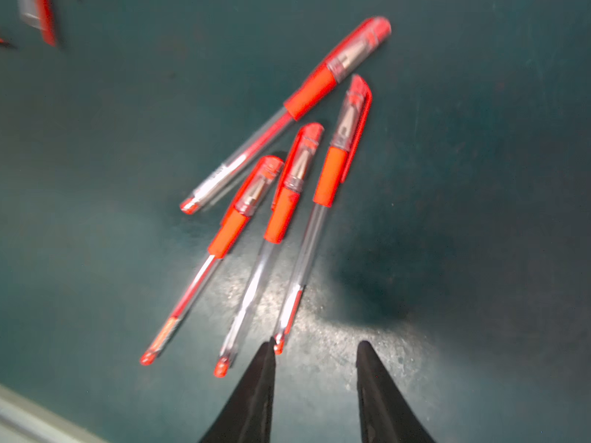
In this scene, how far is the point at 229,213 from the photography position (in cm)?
15.0

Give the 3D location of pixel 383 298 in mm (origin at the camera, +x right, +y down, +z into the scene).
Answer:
(49, 40, 136)

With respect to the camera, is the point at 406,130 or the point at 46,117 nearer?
the point at 406,130

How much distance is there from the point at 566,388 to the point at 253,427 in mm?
154

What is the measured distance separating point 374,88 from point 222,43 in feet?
0.316

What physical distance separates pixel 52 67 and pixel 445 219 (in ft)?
0.908

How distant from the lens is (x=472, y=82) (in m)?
0.121

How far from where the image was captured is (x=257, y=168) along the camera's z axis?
0.144 metres

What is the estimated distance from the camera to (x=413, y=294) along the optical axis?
13.2 centimetres

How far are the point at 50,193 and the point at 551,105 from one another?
12.33 inches

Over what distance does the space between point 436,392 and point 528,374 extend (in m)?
0.045

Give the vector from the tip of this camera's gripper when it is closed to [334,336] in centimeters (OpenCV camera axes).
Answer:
(1.6, 1.3, 4.7)

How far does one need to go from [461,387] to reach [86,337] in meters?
0.242

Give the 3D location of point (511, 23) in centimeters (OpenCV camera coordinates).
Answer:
(10.8, -9.3, 11.6)

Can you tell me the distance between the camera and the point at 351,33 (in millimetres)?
134

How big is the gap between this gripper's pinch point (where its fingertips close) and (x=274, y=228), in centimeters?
6.7

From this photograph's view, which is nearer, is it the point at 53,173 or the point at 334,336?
the point at 334,336

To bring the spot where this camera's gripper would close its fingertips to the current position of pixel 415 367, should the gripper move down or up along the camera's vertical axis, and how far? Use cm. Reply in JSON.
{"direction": "down", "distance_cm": 2.5}

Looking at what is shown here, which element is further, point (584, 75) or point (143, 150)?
point (143, 150)

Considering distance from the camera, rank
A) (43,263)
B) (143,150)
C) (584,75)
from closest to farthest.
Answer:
(584,75) < (143,150) < (43,263)

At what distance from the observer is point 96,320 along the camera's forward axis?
0.607ft

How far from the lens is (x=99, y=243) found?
18.2 centimetres

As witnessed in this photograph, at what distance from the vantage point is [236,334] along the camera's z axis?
0.158m

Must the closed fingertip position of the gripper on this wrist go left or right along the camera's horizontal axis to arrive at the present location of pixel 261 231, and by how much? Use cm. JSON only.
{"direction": "left", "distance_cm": 2.6}

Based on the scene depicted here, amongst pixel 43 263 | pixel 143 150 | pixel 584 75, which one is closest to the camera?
pixel 584 75

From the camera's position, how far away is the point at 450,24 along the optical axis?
122 mm

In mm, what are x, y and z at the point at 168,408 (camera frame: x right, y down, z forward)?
(-84, 116, 173)
